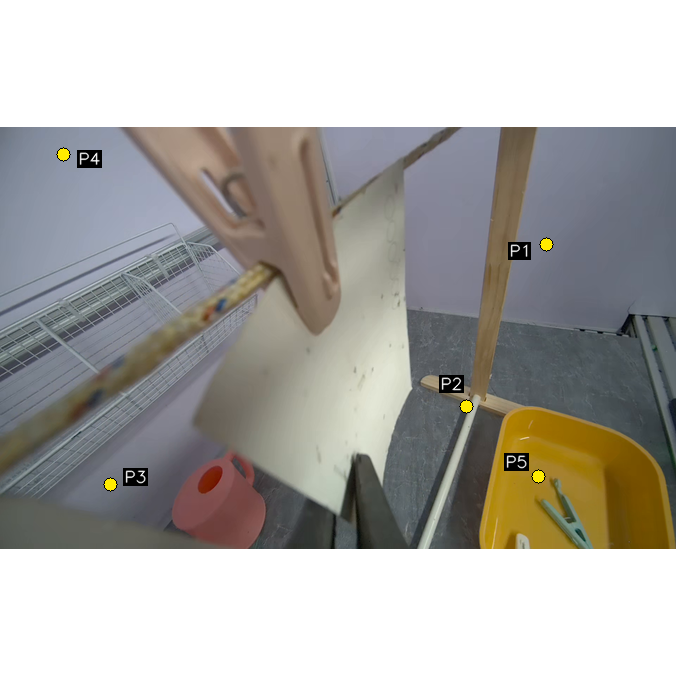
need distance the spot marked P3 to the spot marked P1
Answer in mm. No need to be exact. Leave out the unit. 968
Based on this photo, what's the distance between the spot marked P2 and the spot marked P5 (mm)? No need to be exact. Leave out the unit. 142
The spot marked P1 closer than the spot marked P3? no
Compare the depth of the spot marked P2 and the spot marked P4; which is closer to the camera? spot marked P4
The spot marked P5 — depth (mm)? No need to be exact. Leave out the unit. 363
